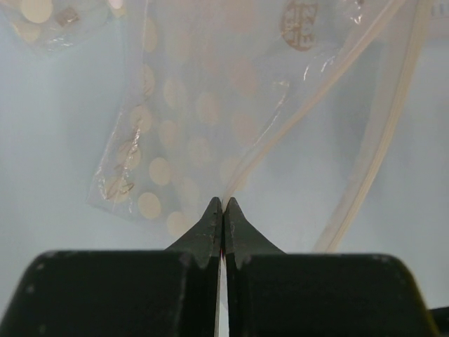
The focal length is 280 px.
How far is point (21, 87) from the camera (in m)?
0.289
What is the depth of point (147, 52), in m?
0.291
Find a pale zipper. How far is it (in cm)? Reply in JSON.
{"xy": [316, 92], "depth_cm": 28.9}
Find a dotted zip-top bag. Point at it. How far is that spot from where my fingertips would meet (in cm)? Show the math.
Where the fingertips would meet: pixel (220, 199), depth ≈ 14.9 cm
Dotted zip-top bag: pixel (176, 134), depth ≈ 29.7 cm
Forward = object depth - fingertip depth = 29.7 - 14.9 = 14.8 cm
Right of the fingertips ≈ -5.0 cm
Down from the fingertips ≈ -5.3 cm
Total distance = √(forward² + right² + down²) = √(14.8² + (-5.0)² + (-5.3)²) = 16.5 cm
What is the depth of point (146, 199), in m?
0.303
